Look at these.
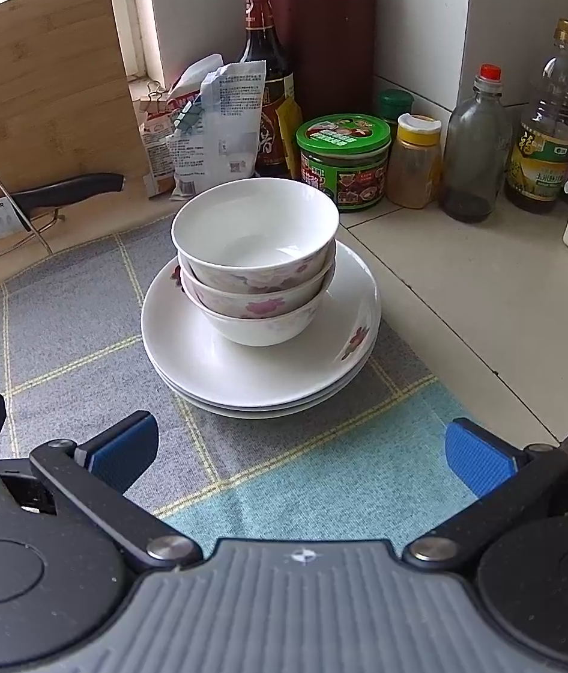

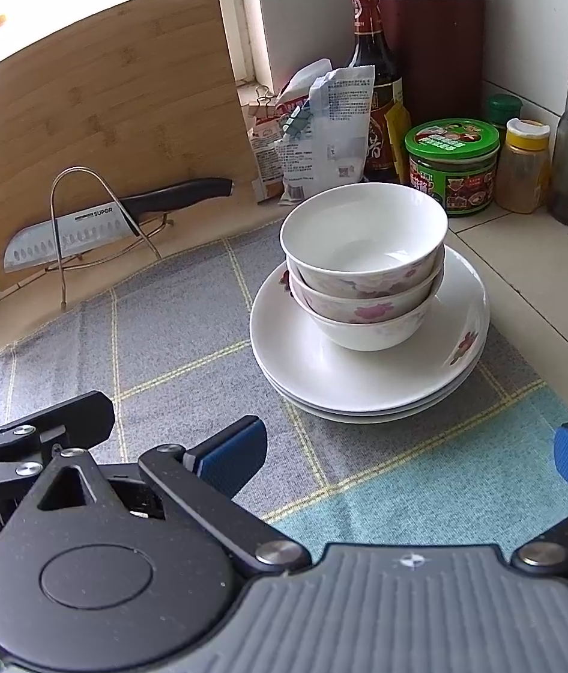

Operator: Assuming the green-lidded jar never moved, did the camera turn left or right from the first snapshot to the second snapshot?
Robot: left
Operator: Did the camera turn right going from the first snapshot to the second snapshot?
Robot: no
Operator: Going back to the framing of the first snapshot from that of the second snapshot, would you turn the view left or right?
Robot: right
